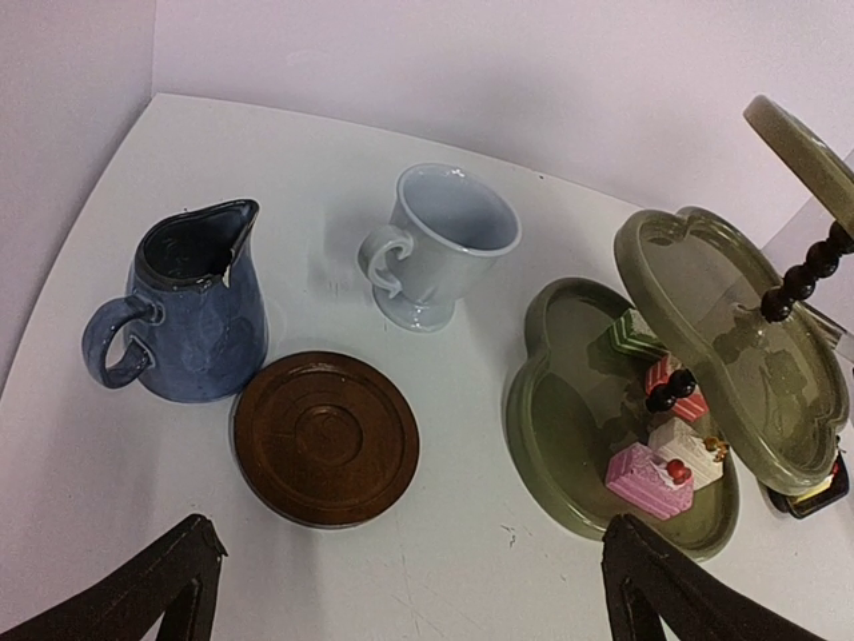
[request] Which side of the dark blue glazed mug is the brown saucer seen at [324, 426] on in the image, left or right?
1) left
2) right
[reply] 2
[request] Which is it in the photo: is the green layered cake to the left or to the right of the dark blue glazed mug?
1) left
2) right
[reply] 2
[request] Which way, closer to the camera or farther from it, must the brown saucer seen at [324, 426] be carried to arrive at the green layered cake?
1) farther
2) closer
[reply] 1
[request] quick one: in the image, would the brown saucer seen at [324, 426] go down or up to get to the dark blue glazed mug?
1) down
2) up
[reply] 2
